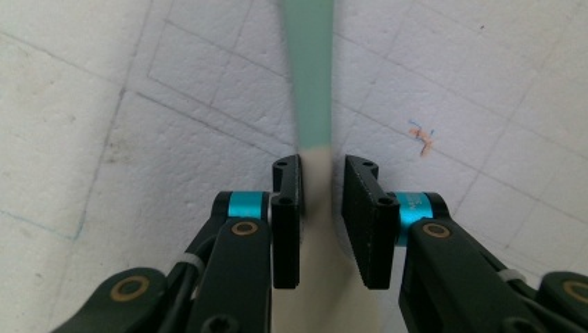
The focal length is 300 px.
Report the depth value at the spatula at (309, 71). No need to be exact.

0.10 m

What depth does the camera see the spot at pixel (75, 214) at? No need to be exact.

0.12 m

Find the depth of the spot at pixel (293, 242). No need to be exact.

0.07 m

